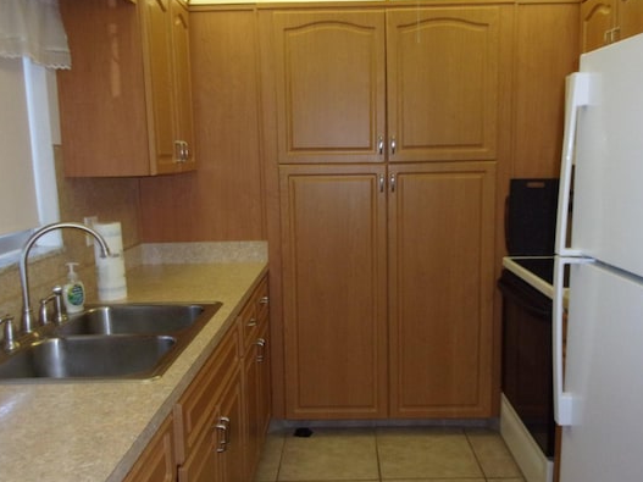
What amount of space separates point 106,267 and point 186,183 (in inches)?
33.3

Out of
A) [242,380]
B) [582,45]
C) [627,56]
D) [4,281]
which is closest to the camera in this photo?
[627,56]

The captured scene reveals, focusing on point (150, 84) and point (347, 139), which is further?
point (347, 139)

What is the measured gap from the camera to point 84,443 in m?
1.12

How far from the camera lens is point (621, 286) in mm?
1373

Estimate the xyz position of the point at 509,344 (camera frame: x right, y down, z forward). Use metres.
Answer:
(0.89, 0.49, 2.83)

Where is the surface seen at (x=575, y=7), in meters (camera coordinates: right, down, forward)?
(1.18, -1.08, 2.79)

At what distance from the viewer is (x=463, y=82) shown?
2.82m

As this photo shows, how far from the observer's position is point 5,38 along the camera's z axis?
186cm

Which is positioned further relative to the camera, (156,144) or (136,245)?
(136,245)

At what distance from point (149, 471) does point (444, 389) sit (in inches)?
81.3

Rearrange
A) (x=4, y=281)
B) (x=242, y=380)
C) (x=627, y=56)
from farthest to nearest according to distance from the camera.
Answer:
(x=242, y=380) > (x=4, y=281) > (x=627, y=56)

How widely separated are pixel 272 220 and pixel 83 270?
3.04 feet

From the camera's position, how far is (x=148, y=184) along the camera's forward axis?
303cm

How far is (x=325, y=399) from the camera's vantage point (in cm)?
308

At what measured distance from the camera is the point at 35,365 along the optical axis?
5.77ft

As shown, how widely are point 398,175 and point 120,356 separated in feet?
5.21

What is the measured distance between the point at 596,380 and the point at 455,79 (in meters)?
1.71

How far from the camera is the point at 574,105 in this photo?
1569 mm

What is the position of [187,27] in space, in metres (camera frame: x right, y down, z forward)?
(-0.62, -0.98, 2.83)

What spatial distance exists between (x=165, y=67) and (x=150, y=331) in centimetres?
105

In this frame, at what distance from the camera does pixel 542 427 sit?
234 centimetres

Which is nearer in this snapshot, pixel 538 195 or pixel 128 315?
pixel 128 315
